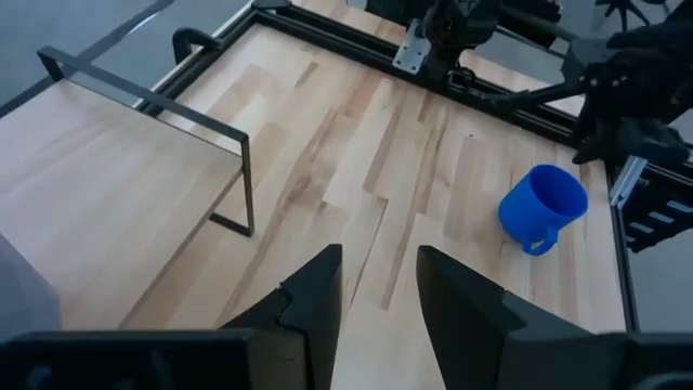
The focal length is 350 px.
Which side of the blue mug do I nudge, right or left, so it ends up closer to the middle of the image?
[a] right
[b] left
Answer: a
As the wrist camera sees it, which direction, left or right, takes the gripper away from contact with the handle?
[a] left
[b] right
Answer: a
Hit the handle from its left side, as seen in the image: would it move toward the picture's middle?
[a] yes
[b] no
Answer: b
